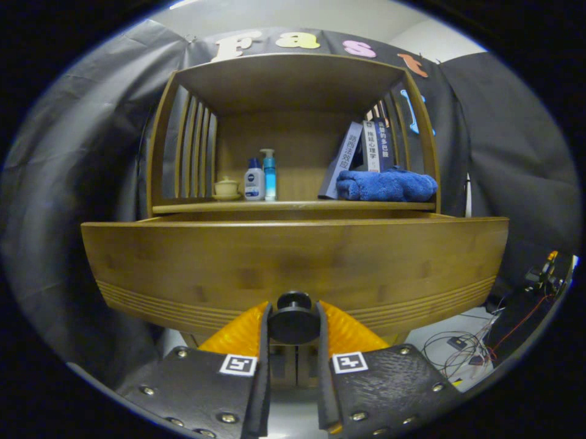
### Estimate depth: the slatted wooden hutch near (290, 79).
About 0.398 m

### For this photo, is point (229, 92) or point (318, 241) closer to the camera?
Point (318, 241)

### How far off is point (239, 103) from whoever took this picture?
About 0.523 m

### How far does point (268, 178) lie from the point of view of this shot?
About 0.577 m

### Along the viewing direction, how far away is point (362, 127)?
About 0.467 m

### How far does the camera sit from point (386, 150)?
About 0.463 m

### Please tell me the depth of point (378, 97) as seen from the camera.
About 0.459 m

